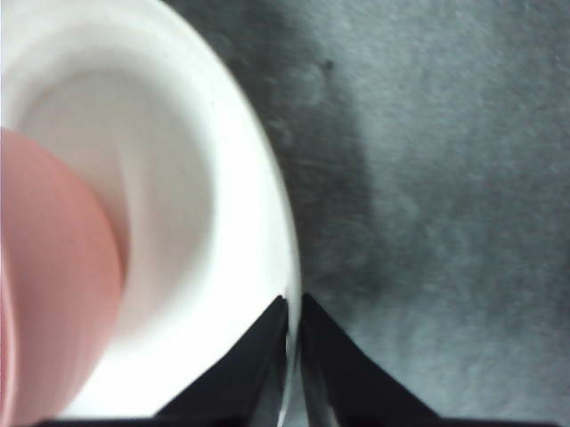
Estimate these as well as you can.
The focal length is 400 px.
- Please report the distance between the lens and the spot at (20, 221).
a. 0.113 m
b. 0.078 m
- a
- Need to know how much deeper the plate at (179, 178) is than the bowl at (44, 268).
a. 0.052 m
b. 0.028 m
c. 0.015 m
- b
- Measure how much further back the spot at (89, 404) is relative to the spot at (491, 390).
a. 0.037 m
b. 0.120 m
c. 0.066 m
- a
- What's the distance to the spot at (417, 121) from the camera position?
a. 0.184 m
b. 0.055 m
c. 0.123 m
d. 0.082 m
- c
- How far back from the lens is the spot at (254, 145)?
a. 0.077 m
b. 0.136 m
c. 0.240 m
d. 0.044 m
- b
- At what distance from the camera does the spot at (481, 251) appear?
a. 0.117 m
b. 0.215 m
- a
